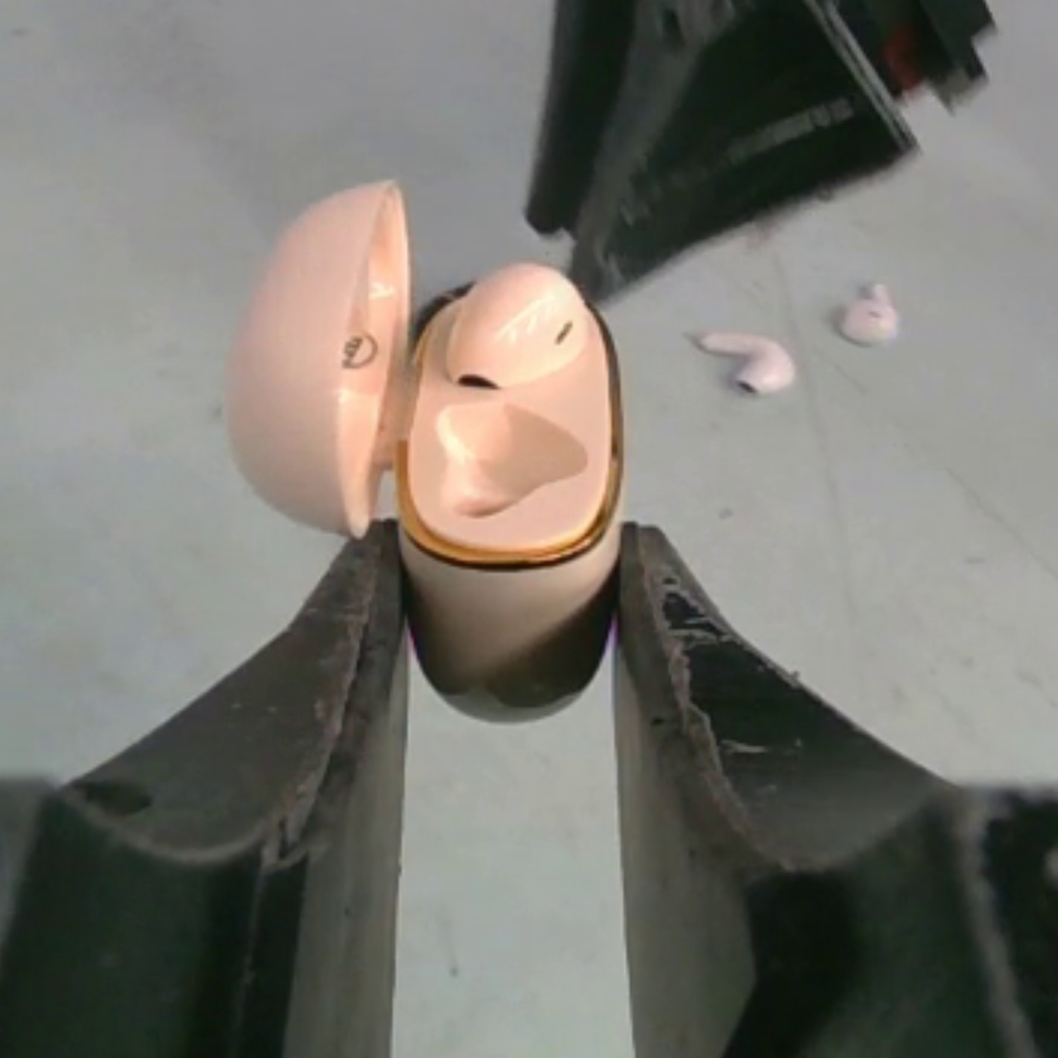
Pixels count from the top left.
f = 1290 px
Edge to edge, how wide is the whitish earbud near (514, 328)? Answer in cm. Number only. 1.5
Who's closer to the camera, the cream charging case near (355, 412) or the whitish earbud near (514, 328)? cream charging case
